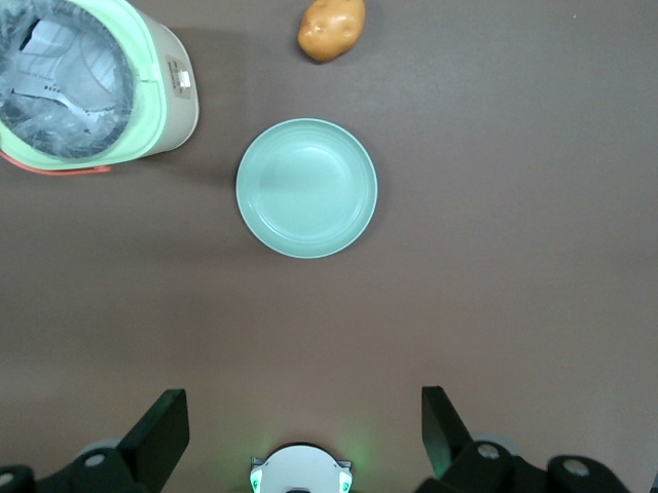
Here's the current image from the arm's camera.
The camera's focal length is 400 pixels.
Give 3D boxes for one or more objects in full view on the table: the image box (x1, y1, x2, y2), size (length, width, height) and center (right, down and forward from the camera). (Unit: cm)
turquoise plate: [236, 119, 377, 259]; [19.3, 19.2, 1.7]; [-3.1, -8.0, 56.8] cm

